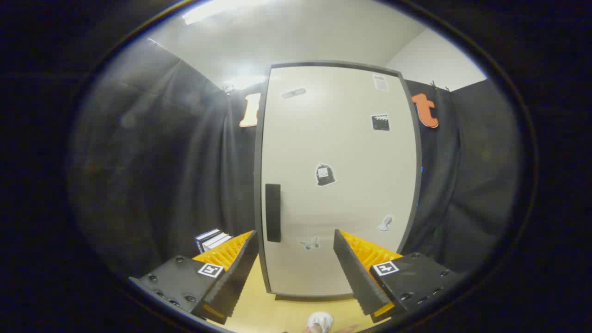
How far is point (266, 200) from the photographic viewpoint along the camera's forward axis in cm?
29.0

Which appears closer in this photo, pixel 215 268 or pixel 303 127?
pixel 215 268

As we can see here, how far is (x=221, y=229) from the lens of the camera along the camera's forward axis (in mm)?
896

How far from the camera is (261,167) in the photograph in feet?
0.969

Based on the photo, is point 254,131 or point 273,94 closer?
point 273,94

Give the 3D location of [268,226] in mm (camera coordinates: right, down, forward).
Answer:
(-68, 129, 292)

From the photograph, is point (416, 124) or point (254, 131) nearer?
point (416, 124)

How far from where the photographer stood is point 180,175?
0.637 m

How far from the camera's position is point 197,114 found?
2.377 ft

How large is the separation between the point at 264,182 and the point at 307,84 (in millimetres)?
257

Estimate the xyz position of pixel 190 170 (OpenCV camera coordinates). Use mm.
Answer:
(-636, -14, 708)

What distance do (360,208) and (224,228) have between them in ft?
3.261

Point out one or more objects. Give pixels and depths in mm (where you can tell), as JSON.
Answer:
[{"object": "white shoe", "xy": [320, 320]}, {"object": "shoe cabinet", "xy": [342, 184], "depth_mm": 282}, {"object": "dark vertical handle", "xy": [273, 212], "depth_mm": 289}]

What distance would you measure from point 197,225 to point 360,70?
1094 millimetres

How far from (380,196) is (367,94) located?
0.251m

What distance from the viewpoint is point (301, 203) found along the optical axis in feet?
0.950

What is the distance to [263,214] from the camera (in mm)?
294

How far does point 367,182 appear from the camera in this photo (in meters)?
0.277
